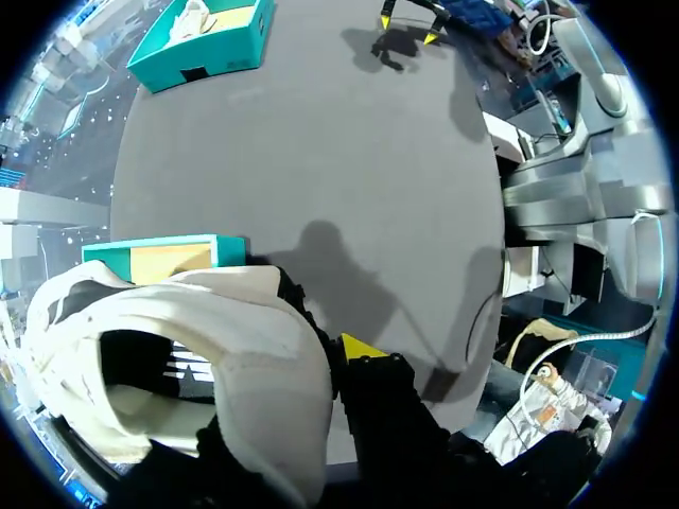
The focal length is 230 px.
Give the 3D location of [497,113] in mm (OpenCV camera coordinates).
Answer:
(1284, -1090, 1129)

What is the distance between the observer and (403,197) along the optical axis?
417 mm

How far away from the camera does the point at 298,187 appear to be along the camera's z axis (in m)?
0.39

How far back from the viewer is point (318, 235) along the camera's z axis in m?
0.40

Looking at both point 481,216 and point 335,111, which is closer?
point 335,111

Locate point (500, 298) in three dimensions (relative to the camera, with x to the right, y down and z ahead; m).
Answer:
(0.446, 0.119, 0.466)

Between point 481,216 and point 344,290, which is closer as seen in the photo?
point 344,290

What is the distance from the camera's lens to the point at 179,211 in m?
0.36

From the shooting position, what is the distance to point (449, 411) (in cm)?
46.7

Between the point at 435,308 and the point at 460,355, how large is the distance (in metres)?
0.17

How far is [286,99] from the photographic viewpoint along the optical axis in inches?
14.80

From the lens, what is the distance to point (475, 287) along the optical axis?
45.1 centimetres

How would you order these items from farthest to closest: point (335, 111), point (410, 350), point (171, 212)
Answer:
point (410, 350)
point (335, 111)
point (171, 212)

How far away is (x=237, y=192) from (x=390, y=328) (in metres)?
0.40

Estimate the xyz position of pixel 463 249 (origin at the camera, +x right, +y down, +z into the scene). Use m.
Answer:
(0.292, -0.009, 0.441)

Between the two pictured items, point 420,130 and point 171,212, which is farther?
point 420,130

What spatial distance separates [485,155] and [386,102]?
29.4 cm

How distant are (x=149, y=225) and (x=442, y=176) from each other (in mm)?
633

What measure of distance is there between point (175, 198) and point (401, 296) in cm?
48.9

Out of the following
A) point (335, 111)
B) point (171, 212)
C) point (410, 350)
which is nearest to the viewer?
point (171, 212)

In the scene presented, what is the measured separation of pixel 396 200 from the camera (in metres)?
0.42

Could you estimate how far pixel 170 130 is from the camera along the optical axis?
0.34m

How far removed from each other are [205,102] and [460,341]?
0.81m
